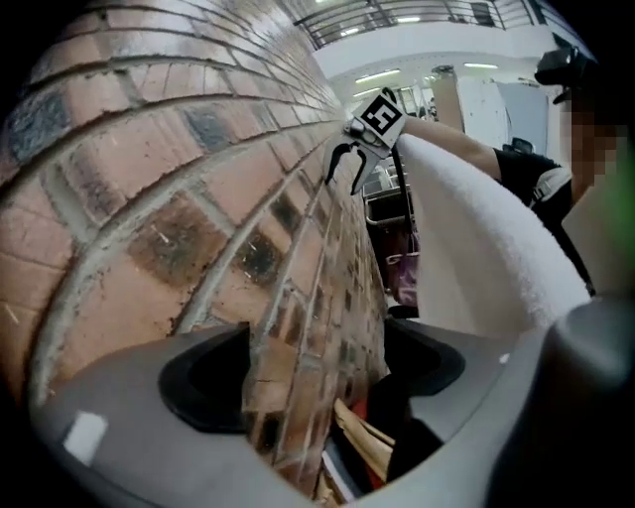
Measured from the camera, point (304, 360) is 14.8 cm away.
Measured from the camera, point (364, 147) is 24.8 cm away.
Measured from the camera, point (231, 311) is 9.2 cm away.
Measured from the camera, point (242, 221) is 11.5 cm away.
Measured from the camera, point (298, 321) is 15.5 cm away.
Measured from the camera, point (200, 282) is 7.7 cm away.
